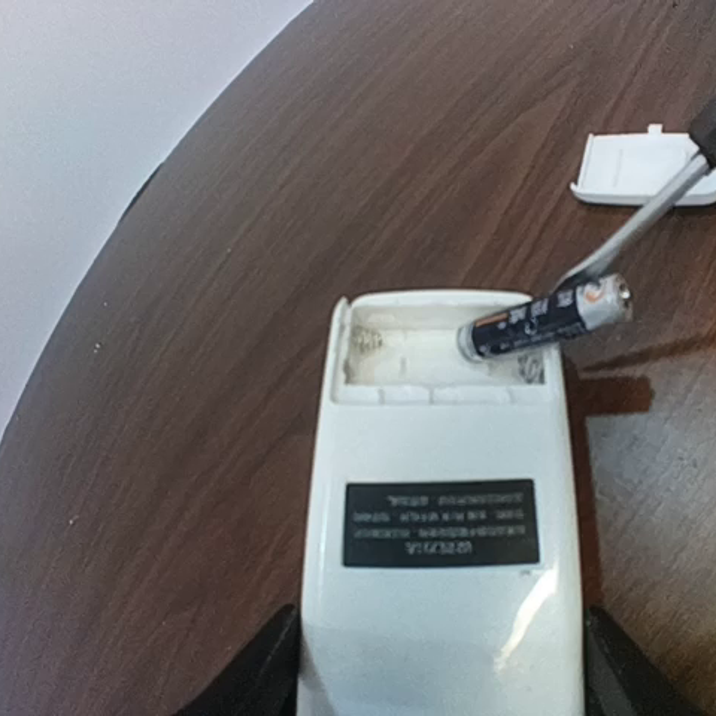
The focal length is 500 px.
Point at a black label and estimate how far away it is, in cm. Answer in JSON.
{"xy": [403, 522], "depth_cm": 9.2}
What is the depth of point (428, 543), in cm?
9.0
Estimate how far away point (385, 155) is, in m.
0.226
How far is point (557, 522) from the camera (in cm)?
9.1
